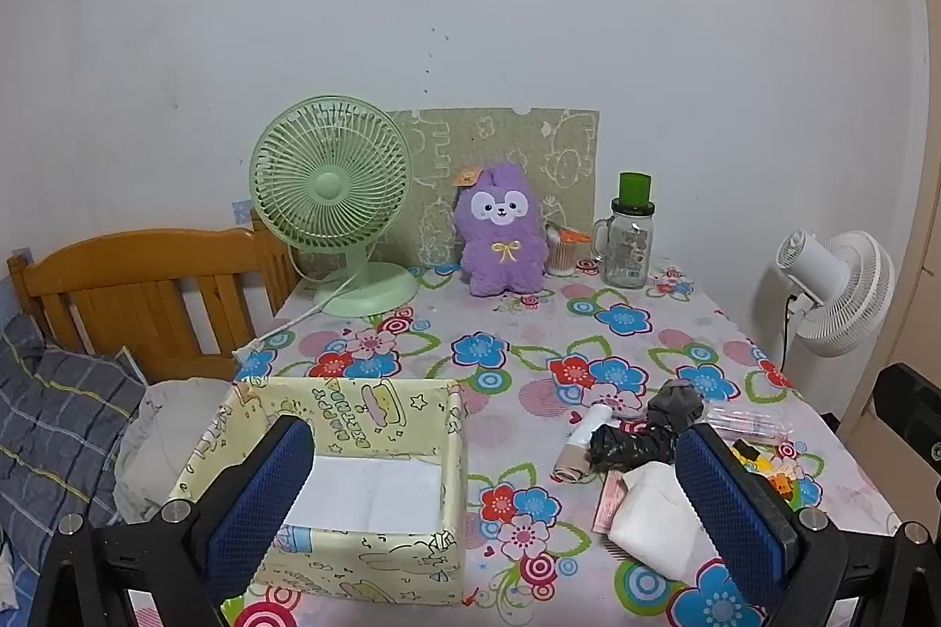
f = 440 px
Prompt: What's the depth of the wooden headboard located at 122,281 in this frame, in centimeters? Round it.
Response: It's 72cm away.

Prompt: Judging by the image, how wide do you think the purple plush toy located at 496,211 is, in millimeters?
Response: 129mm or so.

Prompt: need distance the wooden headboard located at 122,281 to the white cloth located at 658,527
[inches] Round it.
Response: 42in

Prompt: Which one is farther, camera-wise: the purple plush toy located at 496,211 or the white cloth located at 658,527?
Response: It would be the purple plush toy.

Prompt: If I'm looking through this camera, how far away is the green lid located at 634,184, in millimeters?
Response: Looks like 652mm.

